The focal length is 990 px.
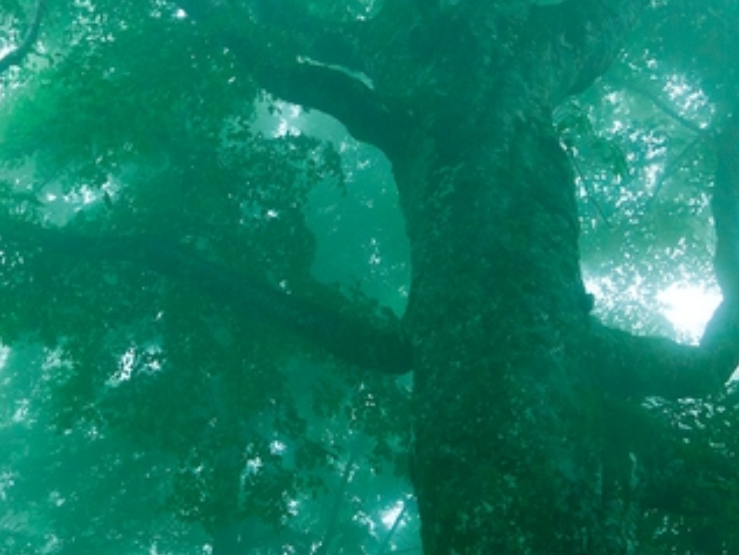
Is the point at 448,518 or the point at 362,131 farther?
the point at 362,131

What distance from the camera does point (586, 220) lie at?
17171 mm

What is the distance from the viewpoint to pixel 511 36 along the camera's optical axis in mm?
8912

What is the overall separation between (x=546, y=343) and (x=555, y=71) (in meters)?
3.55

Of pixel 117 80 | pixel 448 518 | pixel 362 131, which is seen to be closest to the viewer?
pixel 448 518

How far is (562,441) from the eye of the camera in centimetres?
612

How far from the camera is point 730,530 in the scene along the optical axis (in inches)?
323

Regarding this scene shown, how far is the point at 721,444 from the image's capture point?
29.2ft

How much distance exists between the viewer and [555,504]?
5.76 meters

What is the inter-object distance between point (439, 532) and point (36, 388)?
582 inches

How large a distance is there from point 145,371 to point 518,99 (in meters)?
6.08

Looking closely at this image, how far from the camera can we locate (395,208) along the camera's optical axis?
18422 millimetres

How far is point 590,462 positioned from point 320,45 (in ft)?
20.4

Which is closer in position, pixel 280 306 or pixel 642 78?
pixel 280 306

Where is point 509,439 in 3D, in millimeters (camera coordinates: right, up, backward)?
(807, -939, -6037)

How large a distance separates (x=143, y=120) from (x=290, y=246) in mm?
2329

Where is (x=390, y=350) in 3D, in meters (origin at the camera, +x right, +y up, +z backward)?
(0.15, -0.59, -8.37)

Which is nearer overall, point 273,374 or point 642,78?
point 273,374

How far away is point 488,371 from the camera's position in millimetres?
6399

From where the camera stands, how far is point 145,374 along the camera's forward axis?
12.1 meters

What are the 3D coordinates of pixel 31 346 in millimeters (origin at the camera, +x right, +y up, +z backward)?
(-6706, -1344, -19328)

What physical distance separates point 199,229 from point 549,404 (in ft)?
22.0

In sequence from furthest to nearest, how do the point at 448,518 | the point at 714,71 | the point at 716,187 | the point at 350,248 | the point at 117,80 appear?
1. the point at 350,248
2. the point at 714,71
3. the point at 716,187
4. the point at 117,80
5. the point at 448,518
